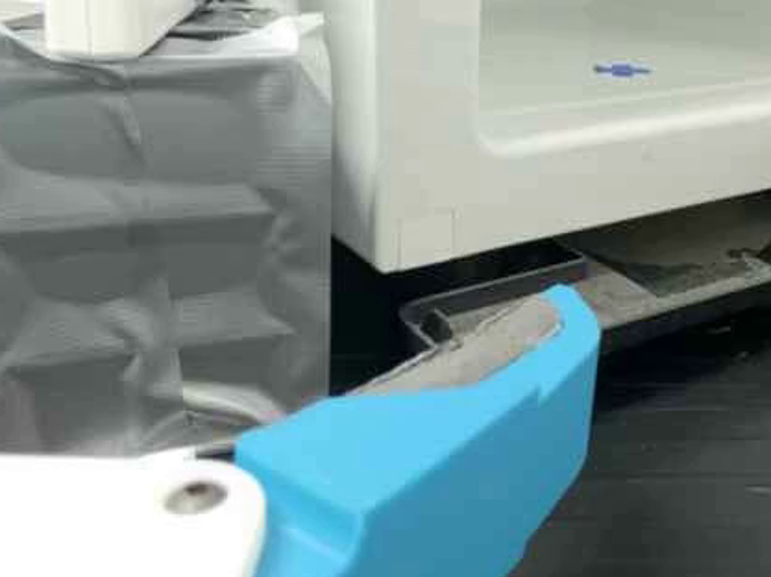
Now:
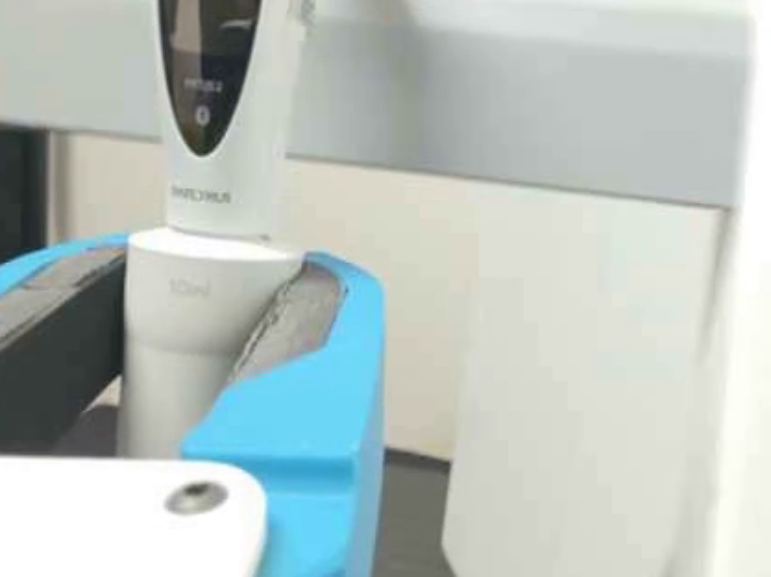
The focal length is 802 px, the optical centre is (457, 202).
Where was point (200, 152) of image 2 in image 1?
out of view
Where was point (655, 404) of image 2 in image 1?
out of view
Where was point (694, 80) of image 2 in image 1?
out of view
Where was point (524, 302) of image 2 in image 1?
out of view
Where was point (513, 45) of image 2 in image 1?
out of view
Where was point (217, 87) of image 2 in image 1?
out of view
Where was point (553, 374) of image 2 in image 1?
out of view
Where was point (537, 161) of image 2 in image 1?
out of view
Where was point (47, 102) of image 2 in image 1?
out of view
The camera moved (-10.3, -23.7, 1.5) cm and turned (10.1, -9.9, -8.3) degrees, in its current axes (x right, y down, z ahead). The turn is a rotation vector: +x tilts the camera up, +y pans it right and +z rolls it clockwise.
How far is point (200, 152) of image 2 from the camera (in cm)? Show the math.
Same point in image 1: out of view, so can't triangulate
Depth: about 11.7 cm
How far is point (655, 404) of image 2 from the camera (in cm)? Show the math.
Same point in image 1: out of view, so can't triangulate
Depth: about 30.7 cm
